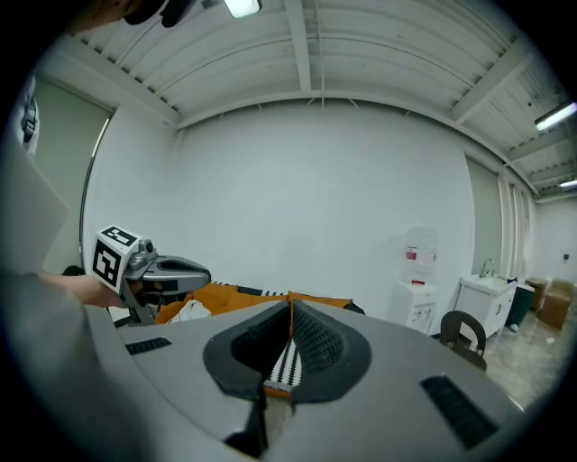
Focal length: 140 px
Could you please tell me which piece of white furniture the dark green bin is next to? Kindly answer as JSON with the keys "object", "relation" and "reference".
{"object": "dark green bin", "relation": "next to", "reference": "white sink cabinet"}
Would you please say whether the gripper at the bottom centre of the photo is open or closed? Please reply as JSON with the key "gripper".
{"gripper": "open"}
I need the actual distance from the spot at (237, 297) to point (188, 315), not the on-screen one. (in cm)
About 57.8cm
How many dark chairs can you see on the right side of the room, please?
One chair
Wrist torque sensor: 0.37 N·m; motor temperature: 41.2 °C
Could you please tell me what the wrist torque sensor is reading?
The wrist torque sensor reads 0.37 N·m.
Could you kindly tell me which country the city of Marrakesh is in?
Morocco
